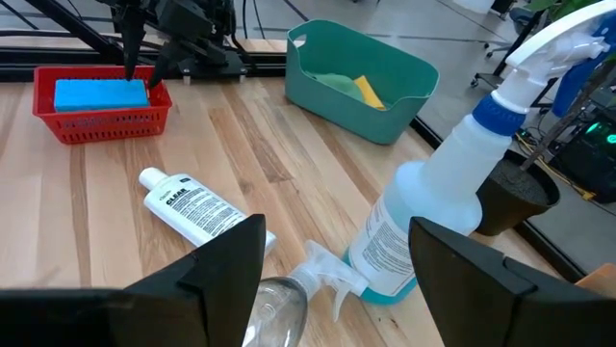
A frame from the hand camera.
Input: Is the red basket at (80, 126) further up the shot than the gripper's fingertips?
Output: yes
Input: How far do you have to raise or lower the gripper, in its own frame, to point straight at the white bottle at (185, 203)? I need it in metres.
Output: 0.100 m down
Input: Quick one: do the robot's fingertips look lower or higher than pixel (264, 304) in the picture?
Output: higher
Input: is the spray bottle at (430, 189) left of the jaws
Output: no
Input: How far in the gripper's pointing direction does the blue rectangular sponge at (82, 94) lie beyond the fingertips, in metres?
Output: approx. 0.313 m
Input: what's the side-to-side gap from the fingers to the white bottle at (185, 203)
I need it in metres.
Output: 0.151 m left
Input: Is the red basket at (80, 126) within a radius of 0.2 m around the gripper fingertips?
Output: no
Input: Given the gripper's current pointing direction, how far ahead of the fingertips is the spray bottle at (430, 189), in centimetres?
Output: approx. 14.7 cm
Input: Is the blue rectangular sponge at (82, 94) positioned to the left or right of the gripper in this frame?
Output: left
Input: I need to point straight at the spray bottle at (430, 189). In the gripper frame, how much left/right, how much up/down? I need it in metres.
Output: 0.093 m right / 0.048 m down
